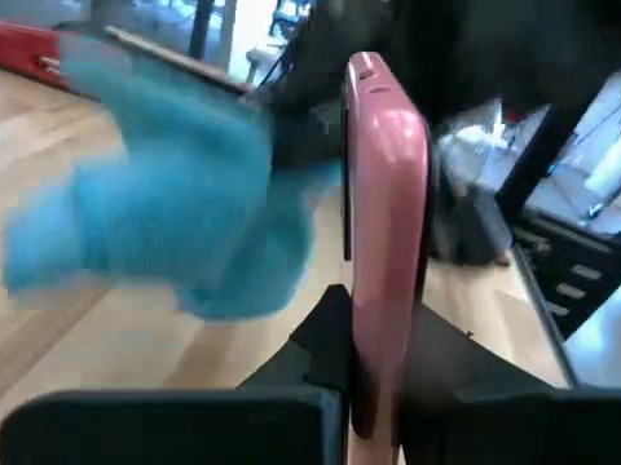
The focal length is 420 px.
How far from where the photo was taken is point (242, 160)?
167 millimetres

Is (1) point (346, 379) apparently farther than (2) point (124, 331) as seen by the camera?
No

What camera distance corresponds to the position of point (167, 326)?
0.282 metres

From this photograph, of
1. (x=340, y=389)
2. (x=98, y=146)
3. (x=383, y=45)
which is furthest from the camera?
(x=98, y=146)

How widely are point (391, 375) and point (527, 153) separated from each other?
612 millimetres

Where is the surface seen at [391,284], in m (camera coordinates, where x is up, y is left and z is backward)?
(-0.009, -0.013, -0.068)

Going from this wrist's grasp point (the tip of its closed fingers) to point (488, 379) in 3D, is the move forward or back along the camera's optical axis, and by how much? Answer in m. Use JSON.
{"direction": "back", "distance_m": 0.048}

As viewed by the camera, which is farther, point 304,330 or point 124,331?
point 124,331

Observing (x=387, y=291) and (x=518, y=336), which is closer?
(x=387, y=291)

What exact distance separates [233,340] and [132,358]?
6.5cm

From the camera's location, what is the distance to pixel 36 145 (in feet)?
1.334

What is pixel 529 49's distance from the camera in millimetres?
155

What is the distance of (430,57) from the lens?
182 millimetres

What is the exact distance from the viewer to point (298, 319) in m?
0.330

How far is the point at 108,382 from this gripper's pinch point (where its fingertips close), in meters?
0.193

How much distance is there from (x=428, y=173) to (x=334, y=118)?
13.8 cm

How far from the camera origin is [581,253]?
63.4 centimetres

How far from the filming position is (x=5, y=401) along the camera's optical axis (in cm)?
21.3

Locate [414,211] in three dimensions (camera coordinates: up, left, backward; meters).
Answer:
(0.003, -0.016, -0.064)

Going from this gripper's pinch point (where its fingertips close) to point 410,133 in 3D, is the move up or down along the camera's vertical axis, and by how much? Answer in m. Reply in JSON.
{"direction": "up", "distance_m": 0.035}

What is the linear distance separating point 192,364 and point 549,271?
0.608 m

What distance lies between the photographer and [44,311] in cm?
26.1

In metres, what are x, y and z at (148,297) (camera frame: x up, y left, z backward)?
(-0.046, 0.113, -0.296)

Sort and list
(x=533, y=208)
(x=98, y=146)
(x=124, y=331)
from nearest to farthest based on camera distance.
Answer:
(x=124, y=331) → (x=98, y=146) → (x=533, y=208)

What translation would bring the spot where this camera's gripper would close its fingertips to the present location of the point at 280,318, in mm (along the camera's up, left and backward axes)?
(-46, 39, -215)

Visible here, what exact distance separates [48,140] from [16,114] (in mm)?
55

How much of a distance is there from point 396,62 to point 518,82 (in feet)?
0.173
